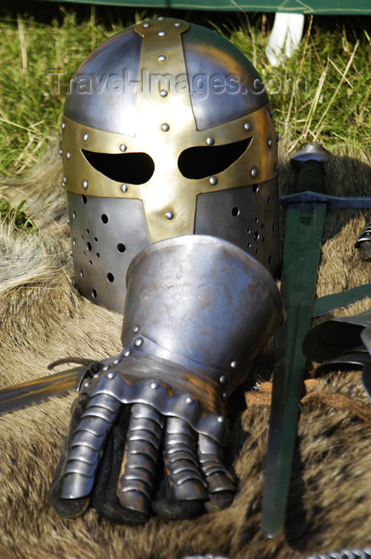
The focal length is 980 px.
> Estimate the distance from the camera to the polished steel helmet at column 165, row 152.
About 101.3 cm
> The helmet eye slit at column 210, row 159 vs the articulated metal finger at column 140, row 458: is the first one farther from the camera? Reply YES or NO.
YES
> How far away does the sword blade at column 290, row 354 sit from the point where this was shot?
About 95.9 cm
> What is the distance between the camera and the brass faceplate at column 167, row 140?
About 101.2 cm
